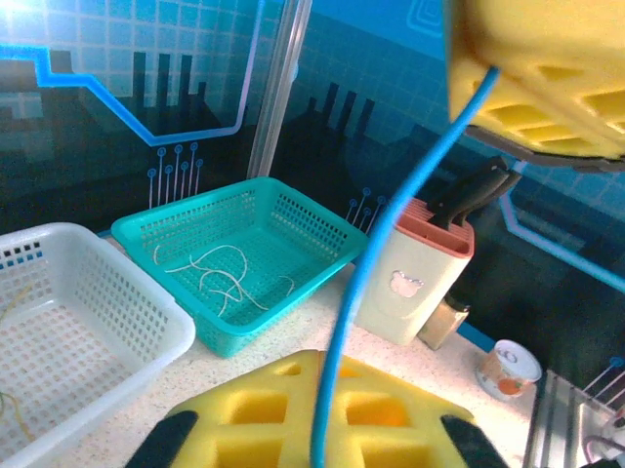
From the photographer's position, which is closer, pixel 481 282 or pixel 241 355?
pixel 241 355

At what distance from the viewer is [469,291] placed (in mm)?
727

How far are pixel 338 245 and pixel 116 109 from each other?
1.415ft

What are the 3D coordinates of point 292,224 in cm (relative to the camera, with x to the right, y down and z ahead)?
(-4.0, -1.7, 76.1)

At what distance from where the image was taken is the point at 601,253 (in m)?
0.587

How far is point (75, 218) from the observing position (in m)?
0.620

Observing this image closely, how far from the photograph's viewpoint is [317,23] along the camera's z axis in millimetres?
735

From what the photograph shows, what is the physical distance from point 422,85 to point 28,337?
0.693 m

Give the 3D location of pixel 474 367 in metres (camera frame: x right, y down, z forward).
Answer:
(0.275, 0.227, 0.641)

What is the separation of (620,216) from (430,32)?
0.413 metres

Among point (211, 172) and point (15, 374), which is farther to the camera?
point (211, 172)

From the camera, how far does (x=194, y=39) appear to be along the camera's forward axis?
621mm

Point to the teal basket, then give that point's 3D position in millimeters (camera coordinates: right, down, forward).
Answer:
[322,258], at (20, 49, 739)

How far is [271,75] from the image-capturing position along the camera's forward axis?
798mm

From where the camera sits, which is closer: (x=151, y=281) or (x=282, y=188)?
(x=151, y=281)

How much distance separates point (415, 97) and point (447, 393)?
49.8cm

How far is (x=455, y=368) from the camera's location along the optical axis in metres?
0.626

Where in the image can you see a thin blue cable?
(391, 214)

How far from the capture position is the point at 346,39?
0.713 meters
